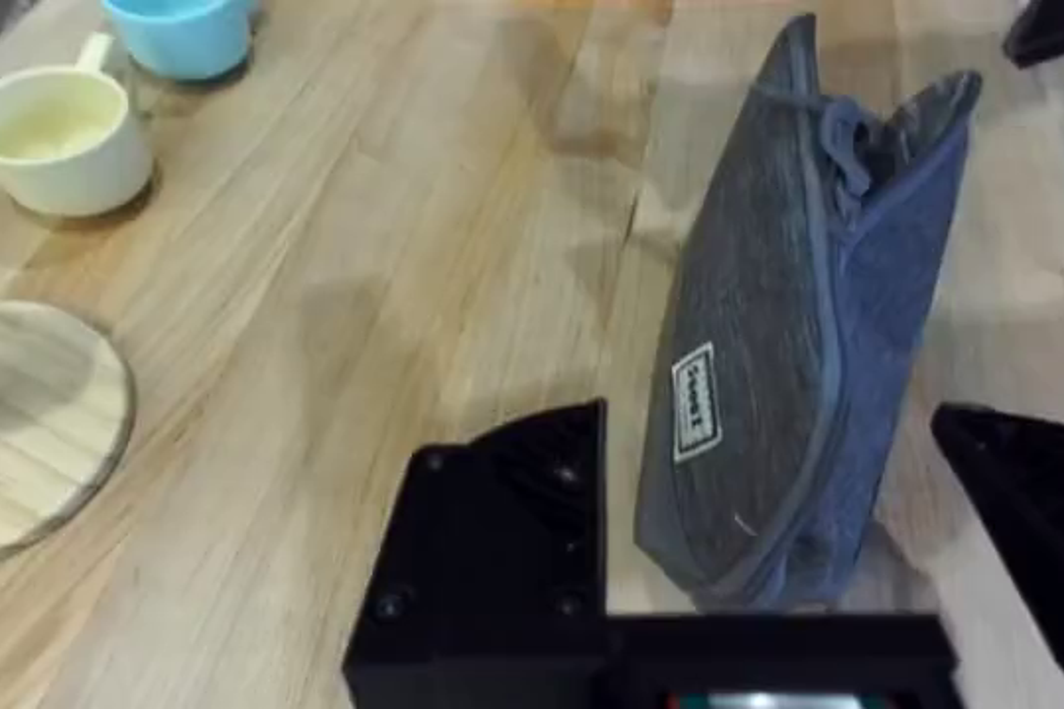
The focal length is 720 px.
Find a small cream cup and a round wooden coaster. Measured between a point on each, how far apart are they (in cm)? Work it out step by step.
Small cream cup: pixel (54, 101), depth ~ 28.7 cm
Round wooden coaster: pixel (58, 375), depth ~ 24.9 cm
Offset in the image plane ~ 11.3 cm
Depth offset = 28.7 - 24.9 = 3.8 cm
Straight-line distance = sqrt(offset in the image plane**2 + depth offset**2) = sqrt(11.3**2 + 3.8**2) = 11.9 cm
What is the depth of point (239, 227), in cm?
30.2
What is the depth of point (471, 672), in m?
0.098
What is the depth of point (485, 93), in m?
0.365
